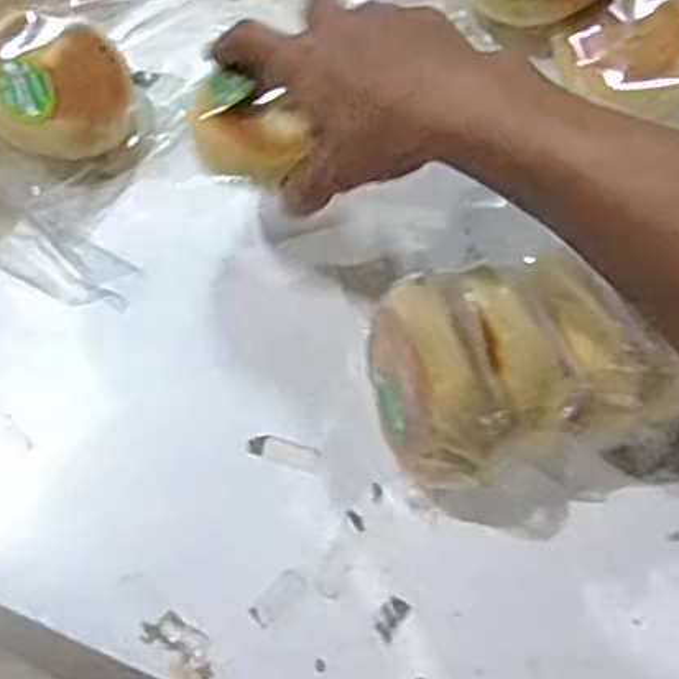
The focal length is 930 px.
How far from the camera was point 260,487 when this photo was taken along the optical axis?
0.48 meters

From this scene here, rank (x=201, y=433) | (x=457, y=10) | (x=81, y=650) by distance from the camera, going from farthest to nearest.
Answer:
(x=457, y=10) → (x=201, y=433) → (x=81, y=650)

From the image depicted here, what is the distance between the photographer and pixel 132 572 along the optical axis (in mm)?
469

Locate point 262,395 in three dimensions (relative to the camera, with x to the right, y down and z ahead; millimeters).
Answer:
(-42, 30, 503)

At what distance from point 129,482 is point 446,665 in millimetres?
185

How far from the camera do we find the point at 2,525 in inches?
18.68

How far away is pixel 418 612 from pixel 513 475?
8.4cm

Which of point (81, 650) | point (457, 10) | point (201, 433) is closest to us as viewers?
point (81, 650)

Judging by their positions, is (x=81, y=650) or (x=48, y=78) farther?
(x=48, y=78)

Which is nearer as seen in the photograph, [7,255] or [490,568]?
[490,568]

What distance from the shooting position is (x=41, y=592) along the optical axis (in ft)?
1.52

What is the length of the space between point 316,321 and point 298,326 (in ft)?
0.03

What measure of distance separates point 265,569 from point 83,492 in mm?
104

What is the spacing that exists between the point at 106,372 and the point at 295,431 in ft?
0.36

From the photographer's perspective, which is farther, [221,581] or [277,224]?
[277,224]

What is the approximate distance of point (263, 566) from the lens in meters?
0.47

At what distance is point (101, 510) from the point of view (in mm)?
482

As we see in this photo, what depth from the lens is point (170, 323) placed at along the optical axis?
522 mm

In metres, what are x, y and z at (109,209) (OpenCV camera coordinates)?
(-0.136, -0.077, 0.547)

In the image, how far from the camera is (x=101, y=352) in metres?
0.52

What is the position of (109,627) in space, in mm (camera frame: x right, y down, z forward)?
(-112, 140, 456)

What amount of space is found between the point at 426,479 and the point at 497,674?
0.10 meters

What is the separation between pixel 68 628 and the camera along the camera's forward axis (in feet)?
1.49
